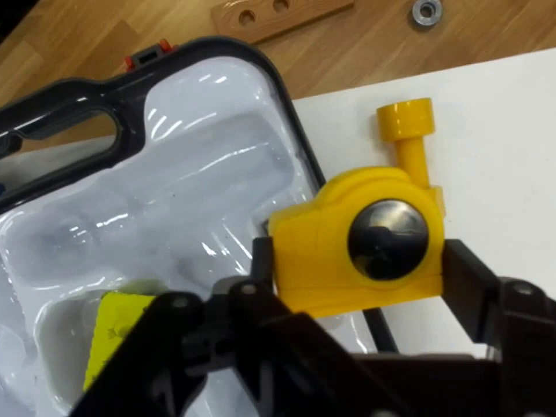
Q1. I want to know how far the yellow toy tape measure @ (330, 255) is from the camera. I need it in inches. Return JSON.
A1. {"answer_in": 6}

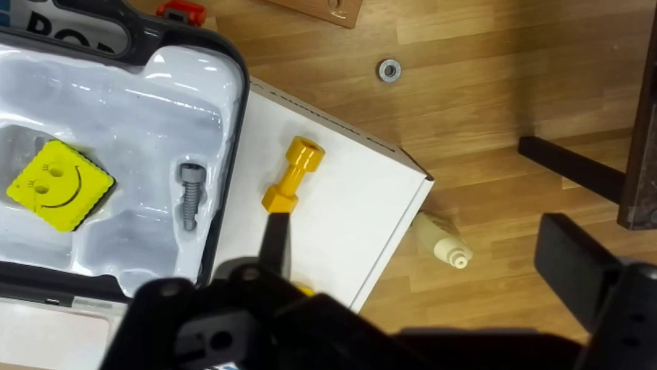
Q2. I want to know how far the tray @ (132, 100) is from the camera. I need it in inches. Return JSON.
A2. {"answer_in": 13}

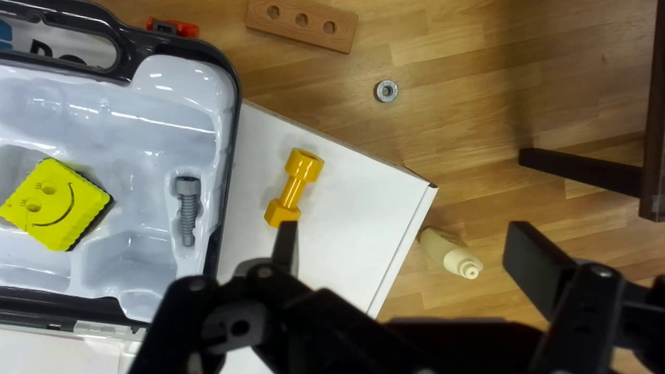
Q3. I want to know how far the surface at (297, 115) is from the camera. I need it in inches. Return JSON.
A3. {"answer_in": 17}

